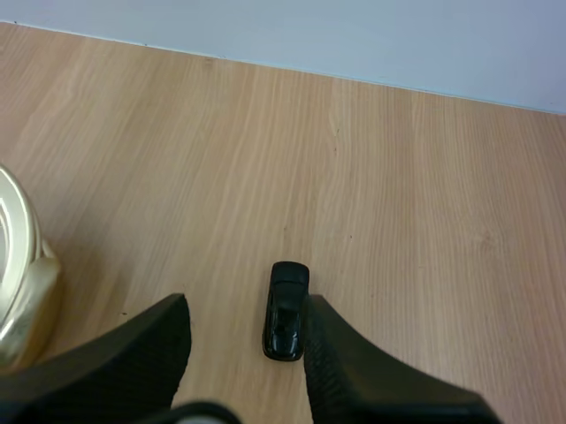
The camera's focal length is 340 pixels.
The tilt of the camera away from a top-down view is 28 degrees.
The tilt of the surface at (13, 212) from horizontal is 20 degrees.
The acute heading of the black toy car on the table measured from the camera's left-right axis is 83 degrees.
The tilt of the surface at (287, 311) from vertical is 86 degrees.
